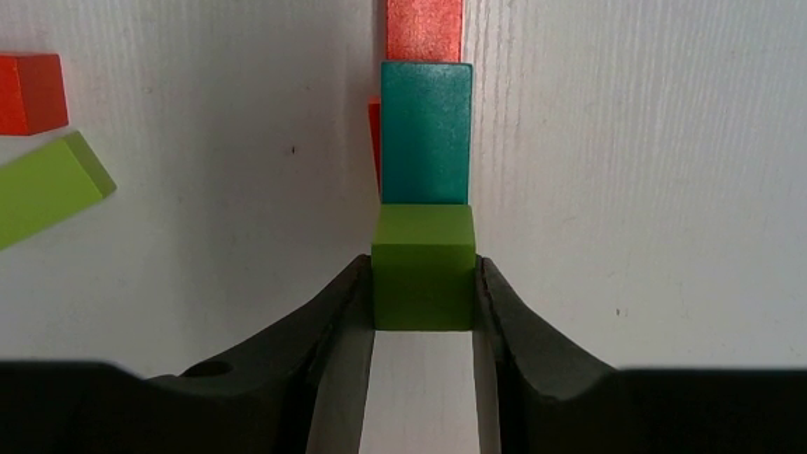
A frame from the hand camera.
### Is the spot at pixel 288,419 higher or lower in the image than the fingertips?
lower

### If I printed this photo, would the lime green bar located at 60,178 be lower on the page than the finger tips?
nope

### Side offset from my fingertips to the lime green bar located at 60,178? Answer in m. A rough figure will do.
0.13 to the left

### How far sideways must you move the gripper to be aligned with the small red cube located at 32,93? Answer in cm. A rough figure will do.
13 to the left

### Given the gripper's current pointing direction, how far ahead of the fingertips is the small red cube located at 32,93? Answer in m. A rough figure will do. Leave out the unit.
0.06

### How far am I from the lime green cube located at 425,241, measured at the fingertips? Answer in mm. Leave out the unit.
18

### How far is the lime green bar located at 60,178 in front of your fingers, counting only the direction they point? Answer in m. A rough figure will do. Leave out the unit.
0.04

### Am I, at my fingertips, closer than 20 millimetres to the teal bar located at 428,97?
nope

